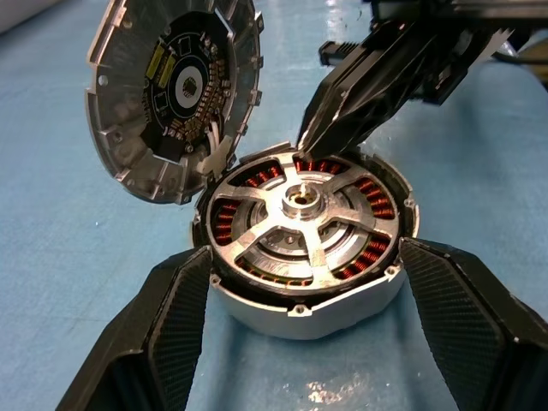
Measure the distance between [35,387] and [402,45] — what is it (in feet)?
0.628

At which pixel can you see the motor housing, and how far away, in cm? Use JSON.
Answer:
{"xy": [303, 231], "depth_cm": 12.6}

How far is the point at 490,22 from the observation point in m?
0.112

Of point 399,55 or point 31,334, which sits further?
point 31,334

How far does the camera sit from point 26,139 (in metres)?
0.258

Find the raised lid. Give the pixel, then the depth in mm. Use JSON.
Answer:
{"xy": [172, 90], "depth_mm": 115}

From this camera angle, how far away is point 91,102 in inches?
3.42

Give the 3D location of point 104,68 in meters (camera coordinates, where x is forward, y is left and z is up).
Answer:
(0.086, 0.044, 0.036)

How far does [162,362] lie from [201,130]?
0.095m

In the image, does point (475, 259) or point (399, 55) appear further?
point (399, 55)

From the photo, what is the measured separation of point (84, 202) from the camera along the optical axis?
0.663 ft

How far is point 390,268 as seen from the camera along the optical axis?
114mm

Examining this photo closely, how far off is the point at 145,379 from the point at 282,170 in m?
0.107

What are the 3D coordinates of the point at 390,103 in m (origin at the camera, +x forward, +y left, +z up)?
(0.124, -0.042, 0.039)

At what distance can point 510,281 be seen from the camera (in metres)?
0.136

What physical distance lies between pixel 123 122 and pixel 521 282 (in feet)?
0.518

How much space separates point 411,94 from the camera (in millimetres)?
131

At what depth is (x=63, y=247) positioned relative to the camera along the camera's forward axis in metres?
0.180

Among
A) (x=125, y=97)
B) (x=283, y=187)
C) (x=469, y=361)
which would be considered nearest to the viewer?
(x=469, y=361)
